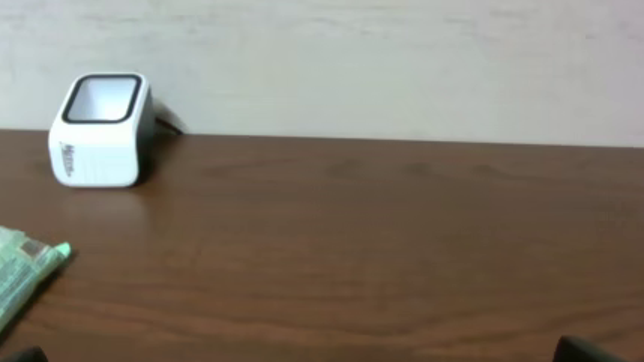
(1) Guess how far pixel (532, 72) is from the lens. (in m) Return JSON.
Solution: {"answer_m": 0.573}
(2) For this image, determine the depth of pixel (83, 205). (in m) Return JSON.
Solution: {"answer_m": 0.460}
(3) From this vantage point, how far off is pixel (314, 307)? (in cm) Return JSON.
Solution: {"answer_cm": 34.2}
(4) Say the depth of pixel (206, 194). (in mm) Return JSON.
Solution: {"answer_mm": 483}
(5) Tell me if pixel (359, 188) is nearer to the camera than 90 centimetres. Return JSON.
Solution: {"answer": true}
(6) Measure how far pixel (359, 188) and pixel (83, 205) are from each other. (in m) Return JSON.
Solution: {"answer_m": 0.273}
